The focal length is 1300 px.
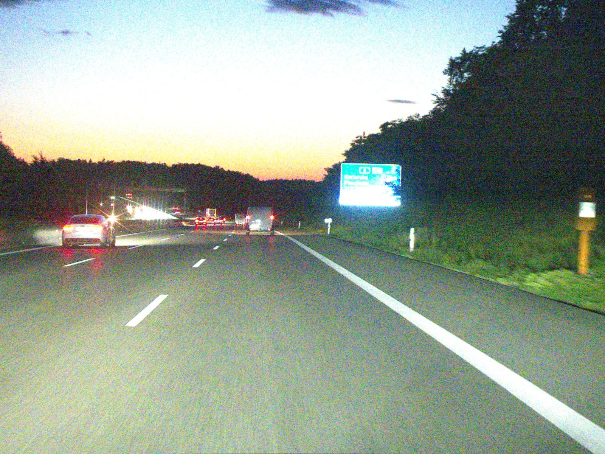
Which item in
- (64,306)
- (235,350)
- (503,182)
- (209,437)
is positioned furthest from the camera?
(503,182)

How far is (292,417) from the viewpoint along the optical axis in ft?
30.7

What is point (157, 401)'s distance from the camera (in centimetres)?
1011

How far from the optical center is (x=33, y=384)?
10995 mm

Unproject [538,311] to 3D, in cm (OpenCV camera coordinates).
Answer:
(356, 127, 1962)

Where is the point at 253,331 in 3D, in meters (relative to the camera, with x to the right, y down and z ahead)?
(-0.61, 1.29, 16.05)

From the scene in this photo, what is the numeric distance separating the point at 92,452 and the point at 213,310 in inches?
447

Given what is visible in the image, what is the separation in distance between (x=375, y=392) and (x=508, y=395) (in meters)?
1.09

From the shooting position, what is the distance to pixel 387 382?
11.4m

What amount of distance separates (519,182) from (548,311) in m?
42.2

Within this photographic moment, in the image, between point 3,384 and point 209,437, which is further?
point 3,384

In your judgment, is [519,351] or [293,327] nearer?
[519,351]

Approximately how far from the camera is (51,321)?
17.1m

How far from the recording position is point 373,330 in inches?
646

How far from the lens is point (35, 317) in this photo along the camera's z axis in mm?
17735

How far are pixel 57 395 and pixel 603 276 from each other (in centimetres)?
1621

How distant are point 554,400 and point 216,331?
642cm

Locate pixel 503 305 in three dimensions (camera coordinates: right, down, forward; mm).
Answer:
(3201, 1242, 20736)

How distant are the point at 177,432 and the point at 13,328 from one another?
7.87 m

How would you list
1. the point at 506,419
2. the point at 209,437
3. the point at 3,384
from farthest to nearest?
the point at 3,384, the point at 506,419, the point at 209,437

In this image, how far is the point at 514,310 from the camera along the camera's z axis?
19.8m

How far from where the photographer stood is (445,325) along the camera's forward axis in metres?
17.2
